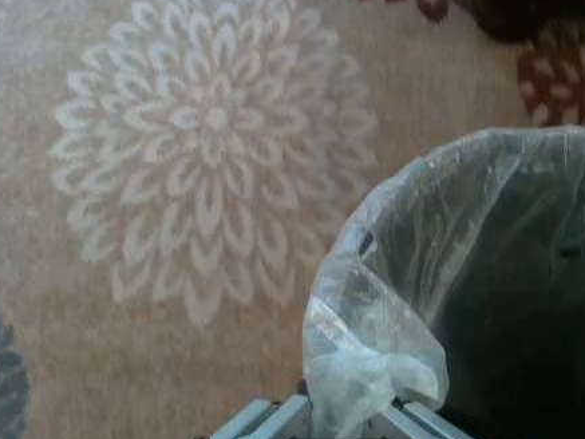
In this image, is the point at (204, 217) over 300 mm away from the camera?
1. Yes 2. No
1

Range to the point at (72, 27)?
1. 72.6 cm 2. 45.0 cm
1

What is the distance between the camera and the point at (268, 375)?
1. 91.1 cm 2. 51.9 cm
2

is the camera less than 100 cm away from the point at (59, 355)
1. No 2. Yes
2

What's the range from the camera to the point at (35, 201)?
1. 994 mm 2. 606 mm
2

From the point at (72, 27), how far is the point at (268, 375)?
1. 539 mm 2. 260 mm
1

